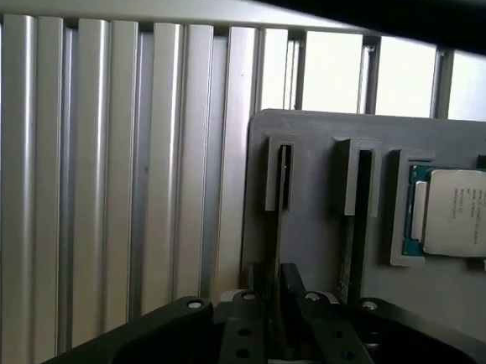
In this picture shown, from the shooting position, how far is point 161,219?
0.18 metres

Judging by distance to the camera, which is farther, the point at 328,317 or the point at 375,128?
the point at 375,128

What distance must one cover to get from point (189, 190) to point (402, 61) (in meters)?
0.14

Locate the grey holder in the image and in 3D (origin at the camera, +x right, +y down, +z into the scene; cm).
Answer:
[316, 235], at (3.9, 2.8, 17.5)

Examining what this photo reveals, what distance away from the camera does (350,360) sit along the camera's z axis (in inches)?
2.90

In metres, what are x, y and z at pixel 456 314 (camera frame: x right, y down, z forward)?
(0.116, 0.072, 0.174)

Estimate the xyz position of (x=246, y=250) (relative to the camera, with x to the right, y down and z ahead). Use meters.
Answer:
(0.002, 0.038, 0.181)

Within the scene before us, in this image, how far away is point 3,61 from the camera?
0.594 feet

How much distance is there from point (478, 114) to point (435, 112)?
0.074ft

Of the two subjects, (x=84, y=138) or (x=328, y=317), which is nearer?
(x=328, y=317)

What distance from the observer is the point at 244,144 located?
180mm

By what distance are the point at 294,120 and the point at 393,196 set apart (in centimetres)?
6.4

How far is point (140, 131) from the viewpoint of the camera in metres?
0.18

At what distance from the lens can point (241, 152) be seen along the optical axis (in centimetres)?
18.0

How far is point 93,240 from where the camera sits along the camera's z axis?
0.18 meters

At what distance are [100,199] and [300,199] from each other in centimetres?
11.0

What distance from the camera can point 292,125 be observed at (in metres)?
0.17
